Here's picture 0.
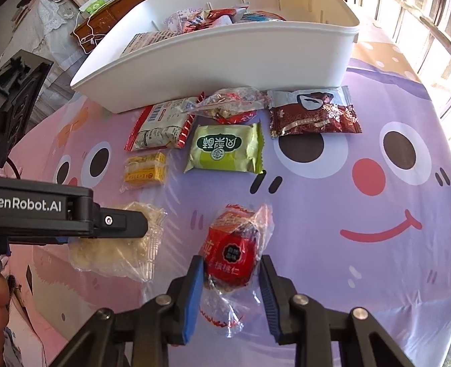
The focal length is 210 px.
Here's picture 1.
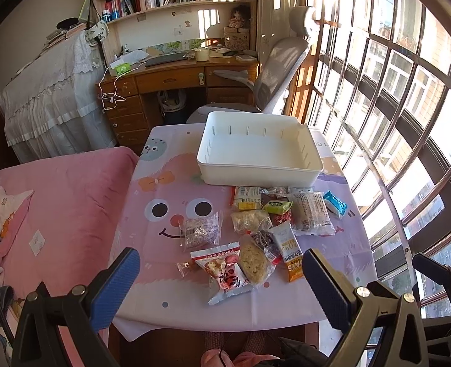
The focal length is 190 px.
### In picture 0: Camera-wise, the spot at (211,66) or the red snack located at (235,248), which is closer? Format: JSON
{"value": "red snack located at (235,248)"}

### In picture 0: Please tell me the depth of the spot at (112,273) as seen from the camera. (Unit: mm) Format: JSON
{"value_mm": 119}

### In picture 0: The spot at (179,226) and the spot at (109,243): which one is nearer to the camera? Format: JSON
{"value": "spot at (109,243)"}

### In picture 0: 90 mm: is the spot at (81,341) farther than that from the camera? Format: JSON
{"value": false}

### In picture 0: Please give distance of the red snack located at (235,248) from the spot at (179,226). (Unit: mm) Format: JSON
{"value_mm": 79}

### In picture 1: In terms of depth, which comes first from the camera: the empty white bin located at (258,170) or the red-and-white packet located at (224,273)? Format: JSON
{"value": "red-and-white packet"}

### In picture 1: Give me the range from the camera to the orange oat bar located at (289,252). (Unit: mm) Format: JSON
{"value_mm": 369}

